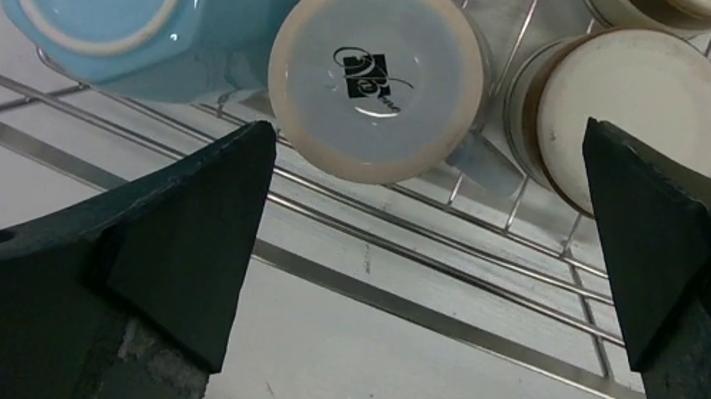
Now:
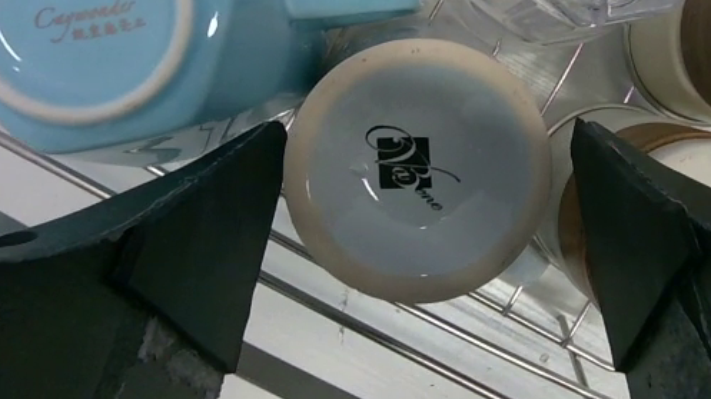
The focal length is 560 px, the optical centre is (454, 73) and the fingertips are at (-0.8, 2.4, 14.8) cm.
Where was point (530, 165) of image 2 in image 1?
[460, 59]
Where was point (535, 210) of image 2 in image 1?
[475, 105]
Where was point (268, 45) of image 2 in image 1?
out of view
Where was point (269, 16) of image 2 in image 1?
out of view
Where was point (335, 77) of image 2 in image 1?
[301, 8]
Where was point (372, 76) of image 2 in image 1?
[330, 5]
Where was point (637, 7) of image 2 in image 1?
out of view
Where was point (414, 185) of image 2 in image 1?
[376, 94]
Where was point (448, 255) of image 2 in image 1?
[408, 146]
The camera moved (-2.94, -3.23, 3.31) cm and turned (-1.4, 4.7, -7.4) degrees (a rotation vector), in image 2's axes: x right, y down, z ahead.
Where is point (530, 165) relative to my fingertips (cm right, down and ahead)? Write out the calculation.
Same point in image 1: (460, 59)
Lens distortion: small
With the camera's turn undone = (460, 59) rotated by (1.4, -4.7, 7.4) degrees = (417, 43)
Disparity in y = 43 − 165 = -122 px
Pixels from centre = 43 − 73 = -30 px
Depth = (focal length × move down − pixels from centre × move ahead) ÷ disparity = (560 × (-3.23) − (-30) × 3.31) ÷ (-122) = (-1808.8 − (-99.3)) ÷ (-122) = -1709.5 ÷ (-122) = 14.0 cm
Right of the camera = (x − centre x) × depth ÷ focal length = (530 − 454) × 14.0 ÷ 560 = 1.9 cm
Down from the camera = (y − centre y) × depth ÷ focal length = (165 − 73) × 14.0 ÷ 560 = 2.3 cm
From the fingertips = (right, down, depth) − fingertips = (1.9, 2.3, 14.0) − (-0.8, 2.4, 14.8) = (2.7, -0.1, -0.8) cm
Would the fingertips close on that exact spot? maybe
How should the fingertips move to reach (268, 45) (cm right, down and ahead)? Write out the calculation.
Same point in image 1: out of view, so can't triangulate
Depth ≈ 13.5 cm
Right of the camera = (x − centre x) × depth ÷ focal length = (268 − 454) × 13.5 ÷ 560 = -4.5 cm
Down from the camera = (y − centre y) × depth ÷ focal length = (45 − 73) × 13.5 ÷ 560 = -0.7 cm
From the fingertips = (right, down, depth) − fingertips = (-4.5, -0.7, 13.5) − (-0.8, 2.4, 14.8) = (-3.7, -3.1, -1.3) cm
Would the fingertips close on that exact spot? no
